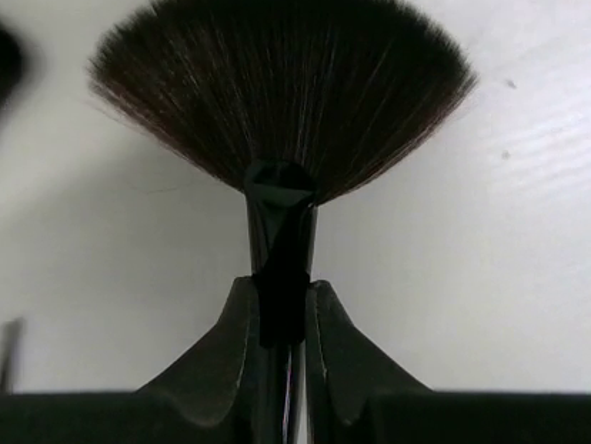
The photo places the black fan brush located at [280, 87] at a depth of 11.5 cm.
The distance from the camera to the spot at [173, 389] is 7.8 cm.
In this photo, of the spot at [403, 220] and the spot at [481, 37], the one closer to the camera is the spot at [481, 37].
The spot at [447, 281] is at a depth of 17.8 cm.
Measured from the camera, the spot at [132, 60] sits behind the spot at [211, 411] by 5.5 cm.
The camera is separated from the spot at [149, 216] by 17.4 cm.
